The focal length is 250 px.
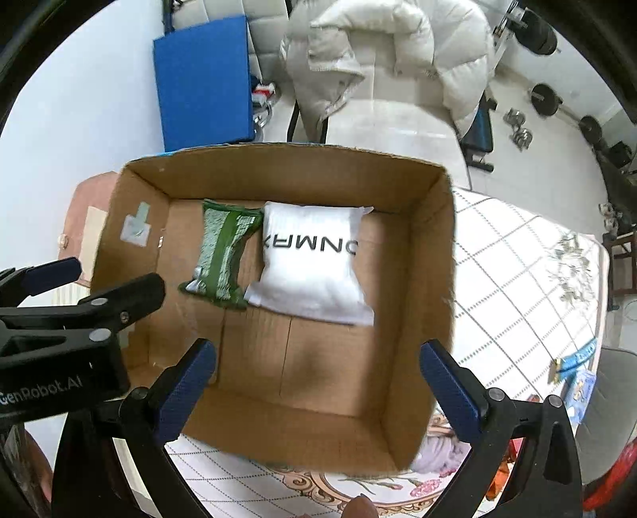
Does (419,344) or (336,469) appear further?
(419,344)

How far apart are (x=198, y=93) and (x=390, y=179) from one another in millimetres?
666

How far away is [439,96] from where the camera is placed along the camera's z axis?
0.524m

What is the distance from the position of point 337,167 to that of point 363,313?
130mm

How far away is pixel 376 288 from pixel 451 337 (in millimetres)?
117

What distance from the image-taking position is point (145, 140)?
0.530m

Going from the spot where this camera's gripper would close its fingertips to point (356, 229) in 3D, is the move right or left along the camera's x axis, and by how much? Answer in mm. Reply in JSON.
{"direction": "right", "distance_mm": 34}

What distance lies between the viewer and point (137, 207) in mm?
234

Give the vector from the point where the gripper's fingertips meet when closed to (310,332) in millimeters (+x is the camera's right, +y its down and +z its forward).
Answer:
(-8, 31, 131)

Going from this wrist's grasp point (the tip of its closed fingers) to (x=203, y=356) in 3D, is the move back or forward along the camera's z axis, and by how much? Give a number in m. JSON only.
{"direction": "back", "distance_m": 0.034}

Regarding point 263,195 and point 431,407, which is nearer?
point 431,407

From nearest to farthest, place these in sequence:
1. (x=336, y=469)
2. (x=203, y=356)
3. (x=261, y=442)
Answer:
(x=203, y=356) → (x=336, y=469) → (x=261, y=442)

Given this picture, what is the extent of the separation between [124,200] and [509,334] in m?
0.510

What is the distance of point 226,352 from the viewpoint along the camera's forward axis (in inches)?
10.47

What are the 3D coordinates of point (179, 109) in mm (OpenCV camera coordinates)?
(-408, -477, 526)

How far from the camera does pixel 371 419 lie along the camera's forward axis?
238mm

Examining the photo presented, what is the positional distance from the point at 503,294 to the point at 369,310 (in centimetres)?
19.7

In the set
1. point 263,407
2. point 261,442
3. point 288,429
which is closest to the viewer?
point 261,442

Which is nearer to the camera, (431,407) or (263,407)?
(431,407)

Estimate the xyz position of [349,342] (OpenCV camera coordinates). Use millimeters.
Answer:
(35, 77, 255)

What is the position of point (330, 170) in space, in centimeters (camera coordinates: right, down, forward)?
(1.1, -8.6, 19.8)

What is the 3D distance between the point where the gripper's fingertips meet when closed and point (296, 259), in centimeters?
9.5

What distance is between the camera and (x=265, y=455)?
0.498 ft

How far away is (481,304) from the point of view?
25.3cm

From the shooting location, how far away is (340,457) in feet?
0.527

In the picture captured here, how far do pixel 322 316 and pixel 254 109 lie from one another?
2.283 feet

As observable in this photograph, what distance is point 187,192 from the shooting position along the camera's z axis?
0.873 feet
